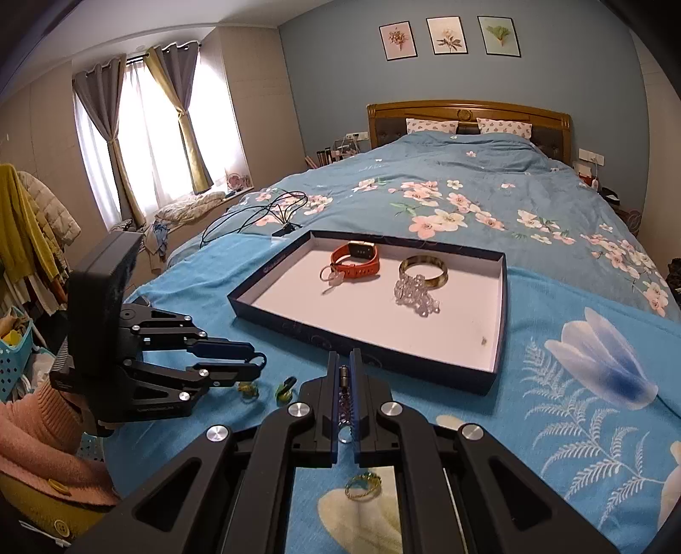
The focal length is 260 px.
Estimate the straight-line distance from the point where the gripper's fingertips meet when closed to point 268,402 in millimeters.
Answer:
120

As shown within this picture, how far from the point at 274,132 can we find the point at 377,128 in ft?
3.599

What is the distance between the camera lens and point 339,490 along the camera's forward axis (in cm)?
14.2

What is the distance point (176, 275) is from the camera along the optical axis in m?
0.454

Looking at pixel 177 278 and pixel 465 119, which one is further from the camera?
pixel 465 119

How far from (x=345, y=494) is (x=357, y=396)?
0.366ft

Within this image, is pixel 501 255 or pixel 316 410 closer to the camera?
pixel 316 410

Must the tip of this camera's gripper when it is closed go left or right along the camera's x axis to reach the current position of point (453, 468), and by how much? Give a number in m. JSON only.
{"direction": "right", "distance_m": 0.033}

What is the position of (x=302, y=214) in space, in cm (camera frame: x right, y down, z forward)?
(-14.2, -29.1, 90.3)

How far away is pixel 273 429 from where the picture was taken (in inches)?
2.67

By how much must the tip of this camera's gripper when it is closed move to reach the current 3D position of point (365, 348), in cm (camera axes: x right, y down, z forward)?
(1.9, 0.8, 8.4)

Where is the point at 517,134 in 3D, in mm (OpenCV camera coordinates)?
(1240, -1138, 1272)

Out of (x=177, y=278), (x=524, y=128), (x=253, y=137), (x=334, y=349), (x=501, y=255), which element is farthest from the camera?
(x=253, y=137)

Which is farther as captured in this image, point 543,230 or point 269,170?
point 269,170

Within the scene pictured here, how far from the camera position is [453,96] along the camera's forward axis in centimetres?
155.9

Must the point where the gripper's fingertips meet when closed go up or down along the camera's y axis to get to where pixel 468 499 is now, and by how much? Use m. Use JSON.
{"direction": "down", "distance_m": 0.018}

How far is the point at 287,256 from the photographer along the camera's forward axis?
1.255ft

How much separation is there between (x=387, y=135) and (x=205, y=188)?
1816 millimetres

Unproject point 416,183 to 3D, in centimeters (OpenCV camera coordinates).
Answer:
(24.6, -37.0, 78.4)

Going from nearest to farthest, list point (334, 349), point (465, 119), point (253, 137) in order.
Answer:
point (334, 349) → point (465, 119) → point (253, 137)

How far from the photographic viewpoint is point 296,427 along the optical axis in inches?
2.84

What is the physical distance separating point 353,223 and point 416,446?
1.935 ft

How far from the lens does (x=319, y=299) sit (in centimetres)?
31.6

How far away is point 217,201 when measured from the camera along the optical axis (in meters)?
2.093

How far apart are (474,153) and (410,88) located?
1.002 metres

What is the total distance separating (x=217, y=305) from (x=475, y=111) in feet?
7.272

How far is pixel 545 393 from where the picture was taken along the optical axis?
16.0 centimetres
